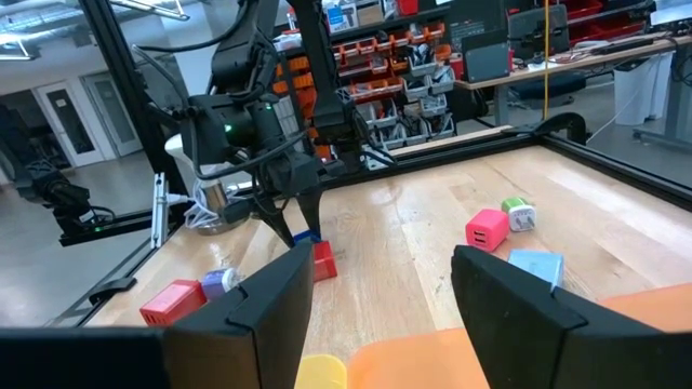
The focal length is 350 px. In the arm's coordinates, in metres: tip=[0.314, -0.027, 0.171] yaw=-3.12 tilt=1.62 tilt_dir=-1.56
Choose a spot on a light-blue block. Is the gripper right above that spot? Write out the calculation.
Light-blue block: at (539, 263)
Where the gripper would land: below the picture
Error right in the picture ≈ 0.134 m
Error up in the picture ≈ 0.177 m
Picture right, in the arm's axes = (cos(yaw), sin(yaw)) = (cos(-3.12), sin(-3.12)) = (-1.000, -0.022)
Picture up, in the arm's axes = (-sin(yaw), cos(yaw)) = (0.022, -1.000)
Move = error right × picture right + error up × picture up = 0.134 × (-1.000, -0.022) + 0.177 × (0.022, -1.000) = (-0.130, -0.180) m
New position = tip + move = (0.314, -0.027) + (-0.130, -0.180) = (0.184, -0.207) m
Length of the move = √((-0.130)² + (-0.180)²) = 0.222 m
Lined up (within 0.02 m)? 0.222 ≥ 0.02, so no
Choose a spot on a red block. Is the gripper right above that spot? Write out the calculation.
Red block: at (178, 300)
Where the gripper would land: below the picture
Error right in the picture ≈ -0.233 m
Error up in the picture ≈ 0.237 m
Picture right, in the arm's axes = (cos(yaw), sin(yaw)) = (cos(-3.12), sin(-3.12)) = (-1.000, -0.022)
Picture up, in the arm's axes = (-sin(yaw), cos(yaw)) = (0.022, -1.000)
Move = error right × picture right + error up × picture up = -0.233 × (-1.000, -0.022) + 0.237 × (0.022, -1.000) = (0.238, -0.232) m
New position = tip + move = (0.314, -0.027) + (0.238, -0.232) = (0.552, -0.259) m
Length of the move = √(0.238² + (-0.232)²) = 0.332 m
Lined up (within 0.02 m)? 0.332 ≥ 0.02, so no
